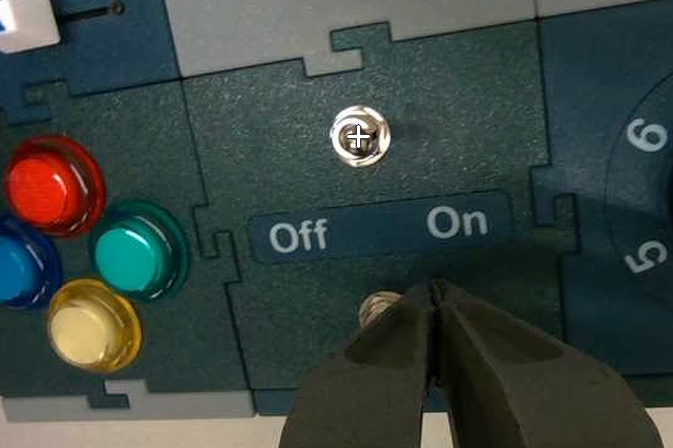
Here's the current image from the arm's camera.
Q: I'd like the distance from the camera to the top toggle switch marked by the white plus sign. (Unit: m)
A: 0.15
